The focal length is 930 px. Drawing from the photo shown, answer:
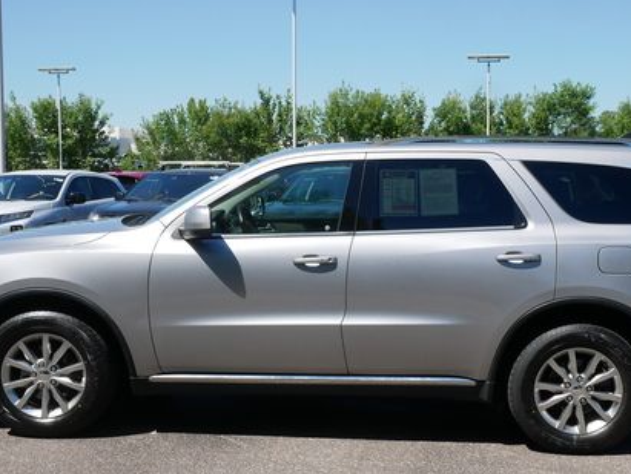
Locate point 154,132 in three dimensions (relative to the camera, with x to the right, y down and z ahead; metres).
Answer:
(-12.64, -8.20, 73.72)

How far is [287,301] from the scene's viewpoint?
5292 mm

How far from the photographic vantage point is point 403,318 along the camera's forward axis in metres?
5.21

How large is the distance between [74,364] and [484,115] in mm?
65054

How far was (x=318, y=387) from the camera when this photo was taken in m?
5.33

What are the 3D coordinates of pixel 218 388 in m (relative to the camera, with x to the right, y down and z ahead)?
(-0.56, 0.88, 5.41)

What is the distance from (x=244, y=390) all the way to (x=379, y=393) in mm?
782

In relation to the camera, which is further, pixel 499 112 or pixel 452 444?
pixel 499 112

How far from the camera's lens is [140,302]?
17.7 feet

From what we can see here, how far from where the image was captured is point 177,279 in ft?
17.7

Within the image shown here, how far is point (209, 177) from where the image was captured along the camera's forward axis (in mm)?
15392

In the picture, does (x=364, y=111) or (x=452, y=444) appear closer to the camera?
(x=452, y=444)

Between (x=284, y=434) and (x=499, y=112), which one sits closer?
(x=284, y=434)

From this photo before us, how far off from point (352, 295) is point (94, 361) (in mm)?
1558

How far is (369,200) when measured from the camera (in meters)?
5.38

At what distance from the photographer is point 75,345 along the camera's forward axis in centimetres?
549

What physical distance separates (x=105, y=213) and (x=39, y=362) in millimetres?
7485

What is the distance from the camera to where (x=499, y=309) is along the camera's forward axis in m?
5.15

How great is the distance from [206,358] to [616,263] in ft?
7.83

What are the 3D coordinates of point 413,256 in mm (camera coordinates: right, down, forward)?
(553, 112, 5215)

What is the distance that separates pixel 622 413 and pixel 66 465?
10.1 feet
